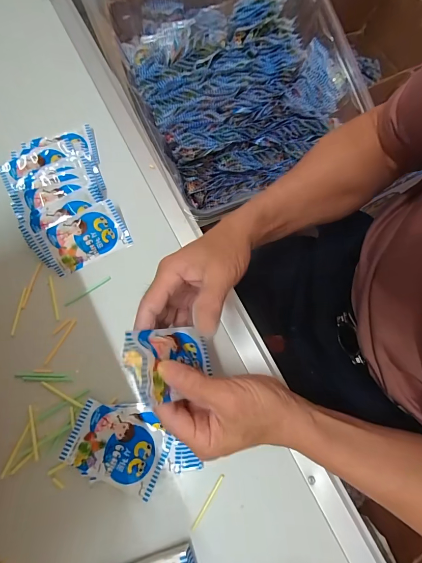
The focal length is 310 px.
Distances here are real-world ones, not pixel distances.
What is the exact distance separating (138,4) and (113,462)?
2.512 feet

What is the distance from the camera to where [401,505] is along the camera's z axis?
257 millimetres

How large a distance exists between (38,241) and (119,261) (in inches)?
3.95

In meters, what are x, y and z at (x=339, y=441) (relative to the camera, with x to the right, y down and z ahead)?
(0.108, 0.135, 0.265)

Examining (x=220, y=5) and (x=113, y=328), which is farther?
(x=220, y=5)

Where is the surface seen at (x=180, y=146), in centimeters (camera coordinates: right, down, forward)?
(-5.1, -22.1, 51.5)

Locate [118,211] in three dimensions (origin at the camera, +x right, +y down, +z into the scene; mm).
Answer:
(-124, -94, 417)

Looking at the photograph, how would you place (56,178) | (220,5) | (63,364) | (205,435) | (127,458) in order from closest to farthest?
(205,435), (127,458), (63,364), (56,178), (220,5)

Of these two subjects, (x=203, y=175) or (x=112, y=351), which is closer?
(x=112, y=351)

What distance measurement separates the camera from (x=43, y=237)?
386mm

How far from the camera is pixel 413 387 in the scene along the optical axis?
30.7 centimetres

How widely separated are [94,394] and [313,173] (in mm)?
342

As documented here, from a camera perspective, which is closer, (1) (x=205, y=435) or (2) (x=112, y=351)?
(1) (x=205, y=435)

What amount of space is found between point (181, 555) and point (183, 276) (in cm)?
26.2

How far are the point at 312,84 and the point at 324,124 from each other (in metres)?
0.064

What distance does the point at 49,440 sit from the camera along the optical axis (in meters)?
0.338

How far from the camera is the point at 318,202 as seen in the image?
343 mm

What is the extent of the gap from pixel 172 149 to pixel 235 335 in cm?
32.5

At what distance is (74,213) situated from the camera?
0.395 metres

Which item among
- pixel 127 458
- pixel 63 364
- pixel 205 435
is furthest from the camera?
pixel 63 364

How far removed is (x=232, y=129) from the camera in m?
0.525

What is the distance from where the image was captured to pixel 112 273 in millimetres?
401

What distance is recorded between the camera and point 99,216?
403 millimetres
